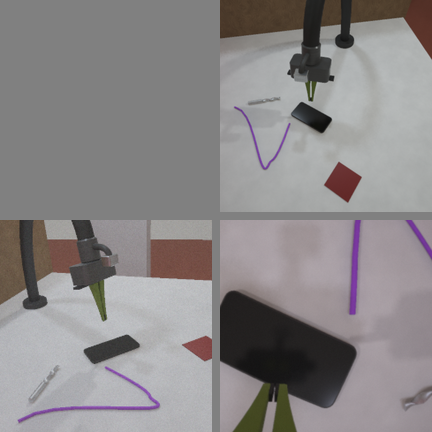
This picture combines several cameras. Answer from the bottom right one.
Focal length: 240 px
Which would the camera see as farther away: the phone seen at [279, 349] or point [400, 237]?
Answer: point [400, 237]
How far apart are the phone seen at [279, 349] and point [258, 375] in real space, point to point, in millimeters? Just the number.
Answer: 32
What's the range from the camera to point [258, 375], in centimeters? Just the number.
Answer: 21.1
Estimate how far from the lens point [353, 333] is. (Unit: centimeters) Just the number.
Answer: 23.8
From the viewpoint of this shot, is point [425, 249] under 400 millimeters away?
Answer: Yes.
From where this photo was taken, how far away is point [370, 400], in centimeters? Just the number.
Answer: 23.9
